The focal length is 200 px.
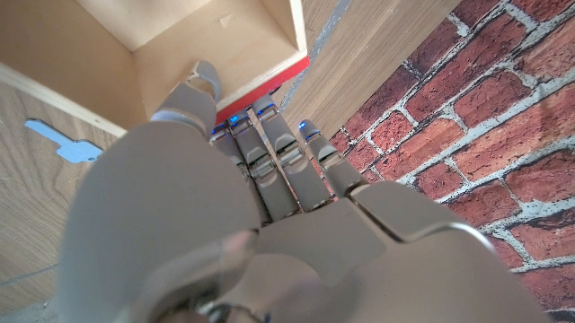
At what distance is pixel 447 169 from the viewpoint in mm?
408

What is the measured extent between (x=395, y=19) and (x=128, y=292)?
407 mm

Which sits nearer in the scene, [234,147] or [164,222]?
[164,222]

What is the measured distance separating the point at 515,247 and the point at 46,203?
0.729 m

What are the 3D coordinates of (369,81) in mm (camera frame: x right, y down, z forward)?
(184, -166, 426)

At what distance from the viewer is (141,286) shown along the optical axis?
40 mm

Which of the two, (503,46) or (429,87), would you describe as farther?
(429,87)

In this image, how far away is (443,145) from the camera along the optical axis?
1.336 ft

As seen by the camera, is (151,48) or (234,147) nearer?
(234,147)

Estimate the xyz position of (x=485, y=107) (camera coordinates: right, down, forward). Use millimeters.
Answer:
(355, -96, 353)

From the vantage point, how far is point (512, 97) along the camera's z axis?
328 mm

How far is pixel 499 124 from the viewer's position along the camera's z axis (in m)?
0.344

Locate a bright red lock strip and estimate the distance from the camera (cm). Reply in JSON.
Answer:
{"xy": [262, 89], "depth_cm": 13.5}

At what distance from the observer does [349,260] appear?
6.0 centimetres

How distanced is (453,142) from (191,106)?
48.5cm

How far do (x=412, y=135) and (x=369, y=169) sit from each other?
0.125 meters

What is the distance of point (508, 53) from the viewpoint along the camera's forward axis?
0.324 metres

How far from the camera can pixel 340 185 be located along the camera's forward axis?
111 mm
